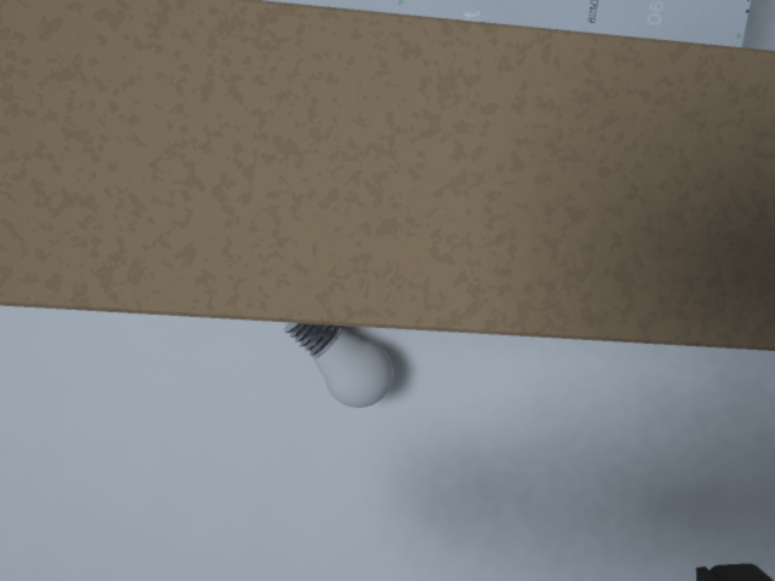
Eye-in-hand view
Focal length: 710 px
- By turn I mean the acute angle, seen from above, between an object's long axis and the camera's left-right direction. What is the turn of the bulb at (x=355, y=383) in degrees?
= 46
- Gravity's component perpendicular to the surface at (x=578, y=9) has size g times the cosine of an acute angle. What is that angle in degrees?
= 0
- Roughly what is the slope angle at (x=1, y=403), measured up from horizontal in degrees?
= 0
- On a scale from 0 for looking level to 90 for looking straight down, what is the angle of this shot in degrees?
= 73
